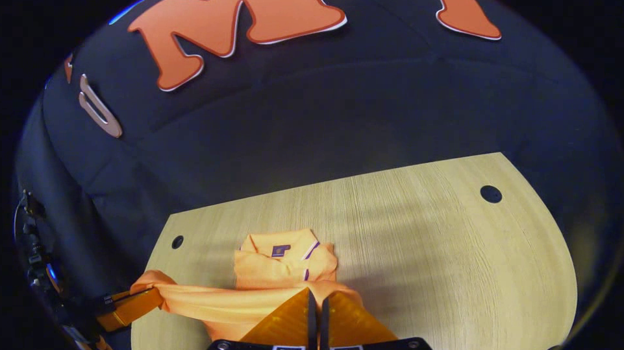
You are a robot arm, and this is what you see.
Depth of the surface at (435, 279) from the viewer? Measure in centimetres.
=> 24.8 centimetres
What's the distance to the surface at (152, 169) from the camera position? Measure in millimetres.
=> 502 millimetres
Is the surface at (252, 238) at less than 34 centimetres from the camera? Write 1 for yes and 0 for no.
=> 0
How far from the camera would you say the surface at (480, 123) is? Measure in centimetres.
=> 34.1 centimetres
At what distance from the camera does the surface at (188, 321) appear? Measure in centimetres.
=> 28.2 centimetres
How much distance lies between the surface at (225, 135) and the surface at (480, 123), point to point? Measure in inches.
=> 22.3 inches
